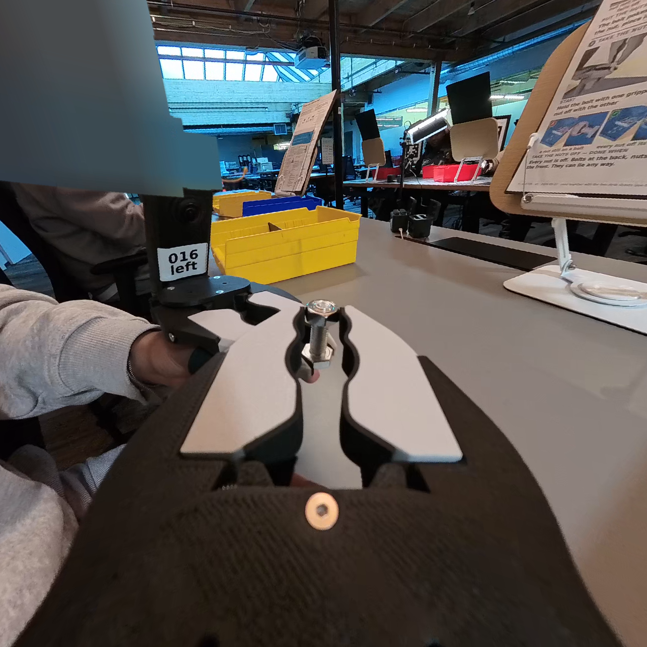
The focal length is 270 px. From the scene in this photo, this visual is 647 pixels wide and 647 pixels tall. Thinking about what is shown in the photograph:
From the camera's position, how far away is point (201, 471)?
6.0 cm

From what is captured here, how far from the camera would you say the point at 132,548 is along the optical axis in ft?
0.150

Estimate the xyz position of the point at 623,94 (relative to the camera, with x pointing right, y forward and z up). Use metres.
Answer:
(0.338, 0.306, 0.258)

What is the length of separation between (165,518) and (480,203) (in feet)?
8.244

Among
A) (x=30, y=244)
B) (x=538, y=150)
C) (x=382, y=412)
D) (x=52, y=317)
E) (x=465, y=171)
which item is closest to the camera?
(x=382, y=412)

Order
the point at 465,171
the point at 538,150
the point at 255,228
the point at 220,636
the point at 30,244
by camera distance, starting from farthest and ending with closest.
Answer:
1. the point at 465,171
2. the point at 30,244
3. the point at 255,228
4. the point at 538,150
5. the point at 220,636

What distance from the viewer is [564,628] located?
0.127 ft

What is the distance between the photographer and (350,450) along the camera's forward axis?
7.6cm

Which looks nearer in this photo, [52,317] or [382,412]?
[382,412]

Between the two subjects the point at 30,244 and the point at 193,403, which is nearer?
the point at 193,403

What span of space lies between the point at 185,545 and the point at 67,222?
1.102 meters

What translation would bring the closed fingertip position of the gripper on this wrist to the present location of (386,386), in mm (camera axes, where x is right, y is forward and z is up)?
(20, -62, -26)

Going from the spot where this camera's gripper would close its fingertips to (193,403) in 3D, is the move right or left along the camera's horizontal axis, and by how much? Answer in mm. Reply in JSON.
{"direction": "left", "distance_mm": 36}

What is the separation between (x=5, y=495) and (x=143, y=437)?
0.247 m

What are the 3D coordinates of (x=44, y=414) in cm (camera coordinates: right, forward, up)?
(-128.9, 125.3, -42.2)

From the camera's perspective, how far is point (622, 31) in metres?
0.315

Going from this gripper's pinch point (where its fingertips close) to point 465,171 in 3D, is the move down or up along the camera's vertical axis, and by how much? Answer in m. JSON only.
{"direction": "up", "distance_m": 1.129}

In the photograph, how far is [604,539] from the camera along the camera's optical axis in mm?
160

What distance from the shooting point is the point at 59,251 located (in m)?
0.843

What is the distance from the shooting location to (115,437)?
1.051m

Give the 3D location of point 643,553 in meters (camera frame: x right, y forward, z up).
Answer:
(0.180, 0.153, -0.130)

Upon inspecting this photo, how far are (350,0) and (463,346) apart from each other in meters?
7.439

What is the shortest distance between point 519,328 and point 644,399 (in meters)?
0.131

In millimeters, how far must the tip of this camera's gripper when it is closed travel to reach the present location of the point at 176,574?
115

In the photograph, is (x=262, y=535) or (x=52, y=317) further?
(x=52, y=317)

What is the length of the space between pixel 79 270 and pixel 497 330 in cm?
115.9

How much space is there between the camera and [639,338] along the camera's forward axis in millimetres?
316
